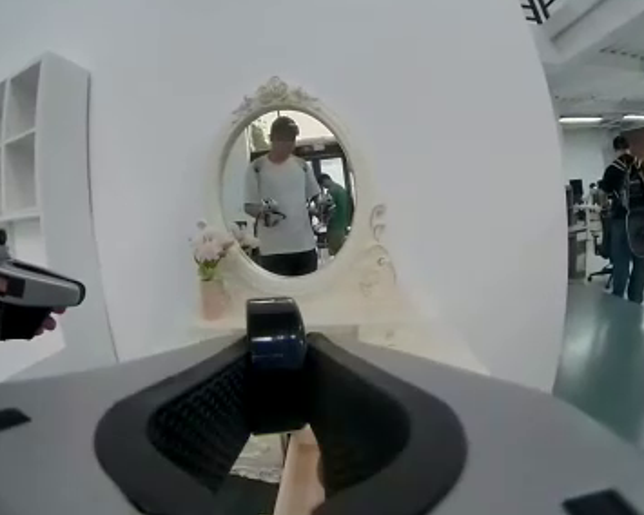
**Question:** Depth reading at the point at (198, 296)?
**Answer:** It's roughly 33.7 inches from the lens.

**Question:** What depth does the camera see the point at (320, 15) at?
**Answer:** I'd say 28.3 inches.

**Question:** Along the viewing direction, how far away is the point at (374, 29)?
**Answer:** Roughly 28.7 inches.

**Question:** How far back from the lens is the point at (385, 249)?
**Answer:** About 34.0 inches from the camera.

**Question:** Distance of the point at (265, 278) from the lens?
**Answer:** It's 35.4 inches away.

